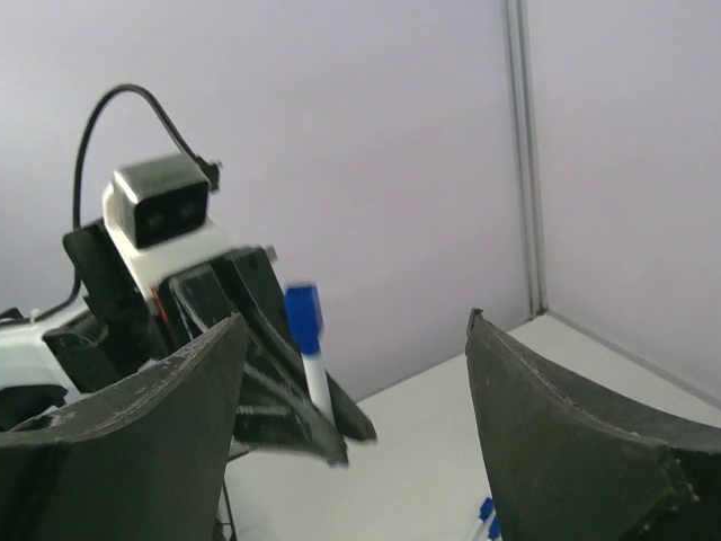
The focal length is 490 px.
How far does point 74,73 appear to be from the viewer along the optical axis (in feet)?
2.073

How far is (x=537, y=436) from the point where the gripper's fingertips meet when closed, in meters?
0.071

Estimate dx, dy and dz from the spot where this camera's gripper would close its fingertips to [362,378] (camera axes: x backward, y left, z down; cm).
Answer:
(-81.5, -0.5, 19.6)

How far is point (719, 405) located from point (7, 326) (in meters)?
0.920

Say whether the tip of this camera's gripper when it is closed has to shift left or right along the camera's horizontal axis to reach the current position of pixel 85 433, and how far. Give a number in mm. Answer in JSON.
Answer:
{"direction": "left", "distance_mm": 36}

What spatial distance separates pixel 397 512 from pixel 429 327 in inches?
15.56

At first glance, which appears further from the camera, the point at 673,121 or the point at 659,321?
the point at 659,321

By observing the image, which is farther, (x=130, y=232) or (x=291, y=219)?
(x=291, y=219)

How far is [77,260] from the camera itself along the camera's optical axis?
316mm

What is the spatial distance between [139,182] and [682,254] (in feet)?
2.458

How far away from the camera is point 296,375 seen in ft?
0.797

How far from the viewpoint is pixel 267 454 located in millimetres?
828

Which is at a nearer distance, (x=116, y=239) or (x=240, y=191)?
(x=116, y=239)

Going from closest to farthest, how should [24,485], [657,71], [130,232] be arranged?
[24,485], [130,232], [657,71]

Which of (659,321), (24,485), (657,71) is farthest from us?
(659,321)

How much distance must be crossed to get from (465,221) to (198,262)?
738 mm

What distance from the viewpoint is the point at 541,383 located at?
93 millimetres

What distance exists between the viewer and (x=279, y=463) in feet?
2.637

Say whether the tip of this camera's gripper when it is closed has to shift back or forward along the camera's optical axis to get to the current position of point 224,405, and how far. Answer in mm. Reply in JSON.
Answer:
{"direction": "back", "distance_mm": 27}

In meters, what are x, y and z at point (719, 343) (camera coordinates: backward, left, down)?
(-0.702, -0.525, 0.106)

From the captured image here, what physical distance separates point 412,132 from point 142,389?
80.7 cm

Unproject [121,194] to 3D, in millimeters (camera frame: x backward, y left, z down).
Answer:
(-238, 118, -37)

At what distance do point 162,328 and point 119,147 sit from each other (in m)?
0.519

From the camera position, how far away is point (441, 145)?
2.857ft

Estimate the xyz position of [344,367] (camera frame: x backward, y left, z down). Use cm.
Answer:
(-94.2, 3.2, 18.9)

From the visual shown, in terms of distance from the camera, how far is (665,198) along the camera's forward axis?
0.703m

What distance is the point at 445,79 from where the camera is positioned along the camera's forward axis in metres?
0.833
